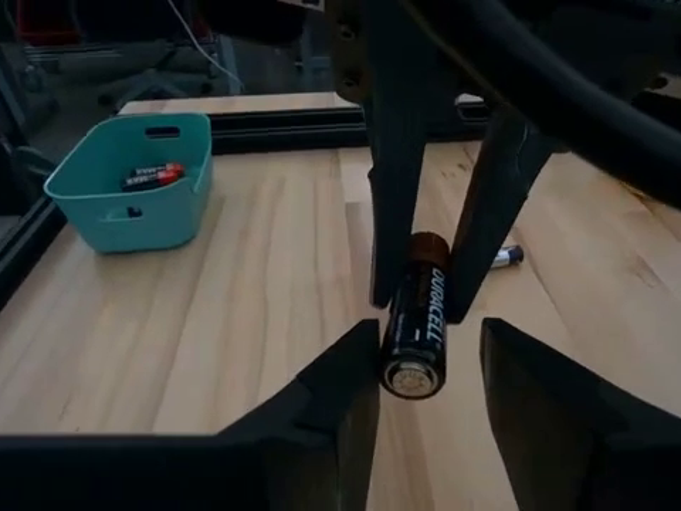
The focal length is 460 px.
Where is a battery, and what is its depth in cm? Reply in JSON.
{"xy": [412, 369], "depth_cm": 9.1}
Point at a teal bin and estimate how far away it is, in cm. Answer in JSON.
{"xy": [141, 220], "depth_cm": 34.8}
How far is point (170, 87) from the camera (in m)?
2.913
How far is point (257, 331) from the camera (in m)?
0.306
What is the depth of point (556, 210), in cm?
41.9
